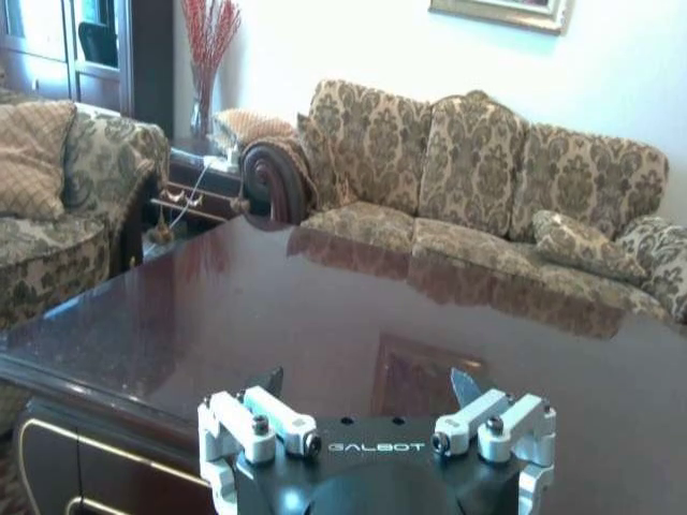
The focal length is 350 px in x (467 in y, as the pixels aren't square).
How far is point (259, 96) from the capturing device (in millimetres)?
2541

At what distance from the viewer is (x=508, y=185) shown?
2.03 meters

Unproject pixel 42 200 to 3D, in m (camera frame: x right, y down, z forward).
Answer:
(-0.903, -0.140, 1.031)

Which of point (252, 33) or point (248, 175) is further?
point (252, 33)

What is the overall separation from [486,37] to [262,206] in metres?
1.65

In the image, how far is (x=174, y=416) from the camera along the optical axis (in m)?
0.44

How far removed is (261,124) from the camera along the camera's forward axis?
2.14 meters

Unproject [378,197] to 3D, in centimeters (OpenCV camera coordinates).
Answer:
(20.1, -29.8, 213.5)

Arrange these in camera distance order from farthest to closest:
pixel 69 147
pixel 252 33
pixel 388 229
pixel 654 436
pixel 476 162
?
1. pixel 252 33
2. pixel 476 162
3. pixel 388 229
4. pixel 69 147
5. pixel 654 436

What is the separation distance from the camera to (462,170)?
2060mm

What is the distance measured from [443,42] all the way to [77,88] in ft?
8.16

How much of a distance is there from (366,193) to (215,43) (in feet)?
4.42

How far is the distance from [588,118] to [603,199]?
0.49 m

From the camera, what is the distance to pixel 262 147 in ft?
5.49

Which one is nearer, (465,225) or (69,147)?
(69,147)

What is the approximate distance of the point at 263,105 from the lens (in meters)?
2.55

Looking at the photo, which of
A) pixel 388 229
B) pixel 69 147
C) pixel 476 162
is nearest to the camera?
pixel 69 147

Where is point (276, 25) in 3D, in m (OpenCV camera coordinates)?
(-0.483, -1.247, 2.430)

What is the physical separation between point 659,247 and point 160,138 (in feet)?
7.39

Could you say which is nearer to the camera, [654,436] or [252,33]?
[654,436]

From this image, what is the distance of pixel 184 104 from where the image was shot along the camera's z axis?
2.67m

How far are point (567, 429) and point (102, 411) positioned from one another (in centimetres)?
68.3

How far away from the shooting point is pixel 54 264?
36.97 inches
